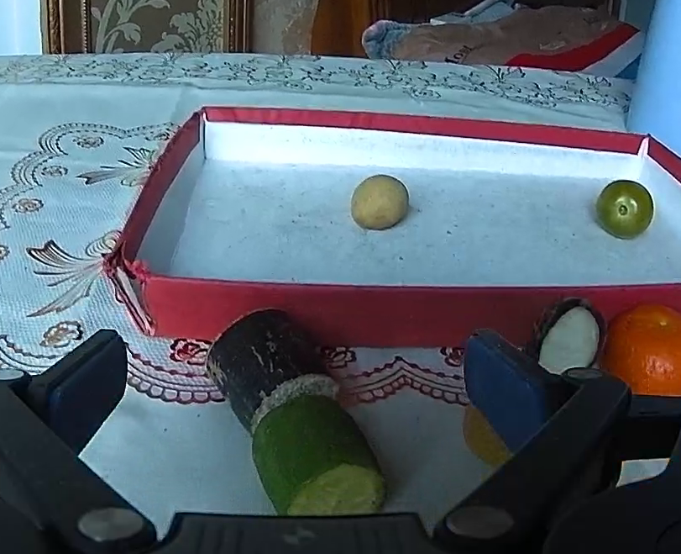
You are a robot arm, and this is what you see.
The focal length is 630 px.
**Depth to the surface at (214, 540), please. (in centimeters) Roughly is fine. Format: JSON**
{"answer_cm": 6}

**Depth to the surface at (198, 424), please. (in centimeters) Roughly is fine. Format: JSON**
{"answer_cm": 20}

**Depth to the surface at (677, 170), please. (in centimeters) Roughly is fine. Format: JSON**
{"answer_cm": 38}

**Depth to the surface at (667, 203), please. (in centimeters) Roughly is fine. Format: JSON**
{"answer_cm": 38}

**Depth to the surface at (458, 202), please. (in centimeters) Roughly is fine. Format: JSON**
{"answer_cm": 36}

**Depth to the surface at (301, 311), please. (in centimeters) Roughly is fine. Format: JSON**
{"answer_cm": 23}

